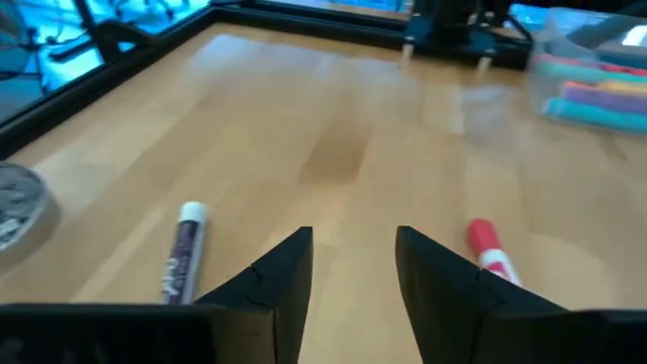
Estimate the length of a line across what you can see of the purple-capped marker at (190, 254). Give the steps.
True span ~ 2.0 cm
Opposite edges: (171, 251), (201, 256)
Apparent span = sqrt((201 - 171)**2 + (256 - 251)**2) = 30 px
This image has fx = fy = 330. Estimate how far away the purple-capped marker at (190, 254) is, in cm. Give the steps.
Depth = focal length * true span / apparent span = 330 * 2.0 / 30 = 22.0 cm
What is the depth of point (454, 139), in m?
0.373
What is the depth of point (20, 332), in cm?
3.5
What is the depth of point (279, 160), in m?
0.327
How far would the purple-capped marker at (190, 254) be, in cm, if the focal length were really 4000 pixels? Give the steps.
Depth = focal length * true span / apparent span = 4000 * 2.0 / 30 = 266.7 cm
